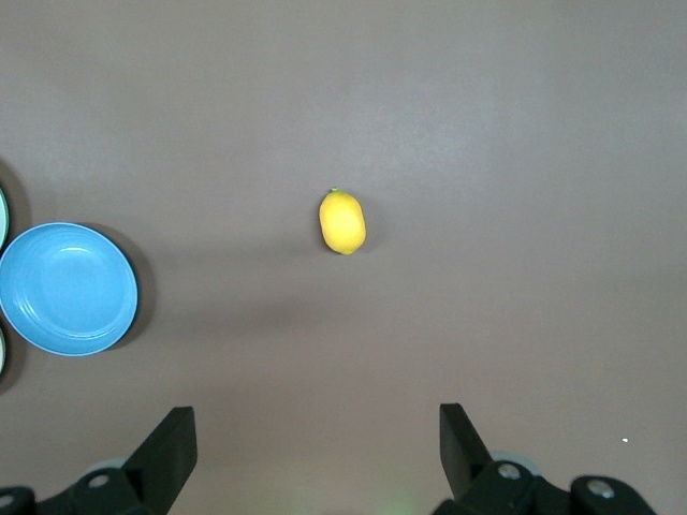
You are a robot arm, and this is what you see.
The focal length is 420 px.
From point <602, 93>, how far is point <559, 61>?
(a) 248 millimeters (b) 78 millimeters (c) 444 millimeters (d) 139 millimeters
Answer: b
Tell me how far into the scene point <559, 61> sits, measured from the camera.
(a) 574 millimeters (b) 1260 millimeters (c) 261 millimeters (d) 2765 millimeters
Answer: a
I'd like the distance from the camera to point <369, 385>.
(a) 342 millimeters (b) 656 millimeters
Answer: b
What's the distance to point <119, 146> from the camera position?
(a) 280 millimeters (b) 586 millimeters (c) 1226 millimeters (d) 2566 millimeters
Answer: b
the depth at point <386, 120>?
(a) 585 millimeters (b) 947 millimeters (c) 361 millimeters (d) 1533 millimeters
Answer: a
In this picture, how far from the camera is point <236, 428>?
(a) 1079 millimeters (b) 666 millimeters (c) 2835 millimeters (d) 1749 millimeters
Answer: b
